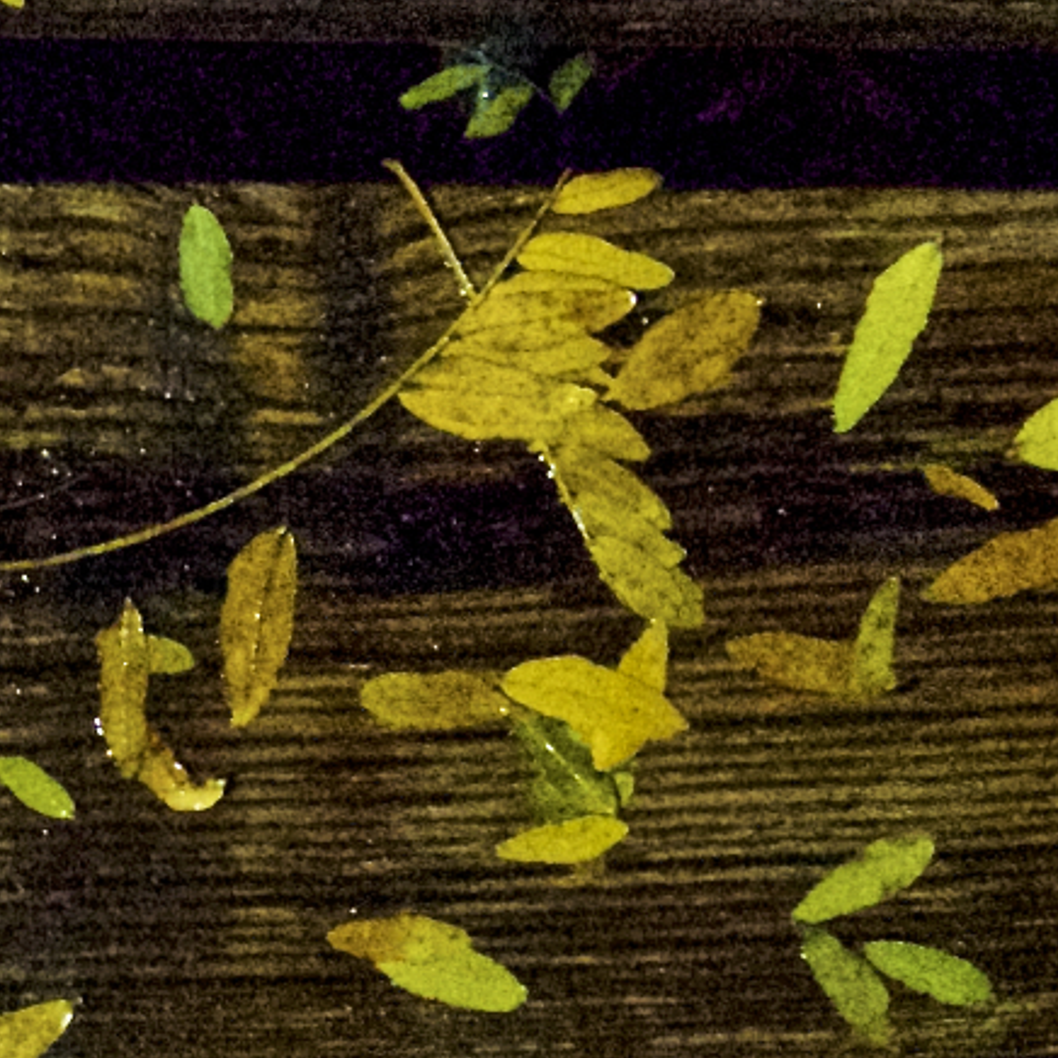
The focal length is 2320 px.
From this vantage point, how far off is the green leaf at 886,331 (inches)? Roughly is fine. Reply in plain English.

In this image, the depth of the green leaf at 886,331 is roughly 14 inches.

